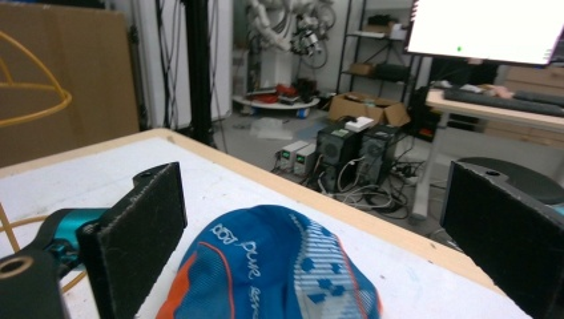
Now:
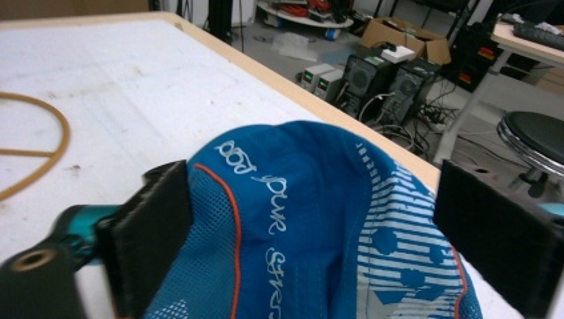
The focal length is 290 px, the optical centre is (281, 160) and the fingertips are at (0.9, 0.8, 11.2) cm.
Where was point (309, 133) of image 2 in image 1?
[266, 212]
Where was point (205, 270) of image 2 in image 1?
[211, 307]
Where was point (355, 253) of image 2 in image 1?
[293, 275]
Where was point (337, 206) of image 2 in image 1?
[285, 252]
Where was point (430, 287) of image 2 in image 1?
[336, 287]
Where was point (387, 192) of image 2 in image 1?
[306, 237]
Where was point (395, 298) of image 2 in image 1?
[320, 297]
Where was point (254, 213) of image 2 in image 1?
[238, 265]
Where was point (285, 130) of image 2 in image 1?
[252, 213]
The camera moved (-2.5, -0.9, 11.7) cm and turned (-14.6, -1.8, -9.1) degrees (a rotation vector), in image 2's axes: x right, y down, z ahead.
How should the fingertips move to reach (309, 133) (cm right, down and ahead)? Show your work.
Same point in image 1: (266, 212)
Lens distortion: small
Without the rotation = (266, 212) rotated by (14.6, 1.8, 9.1) degrees = (273, 136)
Disparity in x = 273 - 309 = -36 px
Pixels from centre = 273 - 281 = -8 px
Depth = (focal length · move right - pixels from centre · move ahead) / disparity = (290 · (-2.5) - (-8) · 11.7) / (-36) = (-725 - (-93.6)) / (-36) = -631.4 / (-36) = 17.5 cm
Right of the camera = (x - centre x) · depth / focal length = (309 - 281) · 17.5 / 290 = 1.7 cm
Down from the camera = (y - centre y) · depth / focal length = (133 - 160) · 17.5 / 290 = -1.6 cm
From the fingertips = (right, down, depth) - fingertips = (1.7, -1.6, 17.5) - (0.9, 0.8, 11.2) = (0.8, -2.4, 6.3) cm
Is that point where the fingertips would close? no
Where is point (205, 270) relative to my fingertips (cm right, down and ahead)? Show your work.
Same point in image 1: (211, 307)
Lens distortion: small
Without the rotation = (211, 307) rotated by (14.6, 1.8, 9.1) degrees = (211, 212)
Disparity in y = 212 - 270 = -58 px
Pixels from centre = 212 - 160 = 52 px
Depth = (focal length · move down - pixels from centre · move ahead) / disparity = (290 · (-0.9) - 52 · 11.7) / (-58) = (-261 - 608.4) / (-58) = -869.4 / (-58) = 15.0 cm
Right of the camera = (x - centre x) · depth / focal length = (205 - 281) · 15.0 / 290 = -3.9 cm
Down from the camera = (y - centre y) · depth / focal length = (270 - 160) · 15.0 / 290 = 5.7 cm
From the fingertips = (right, down, depth) - fingertips = (-3.9, 5.7, 15.0) - (0.9, 0.8, 11.2) = (-4.8, 4.9, 3.8) cm
Is that point where the fingertips would close? no
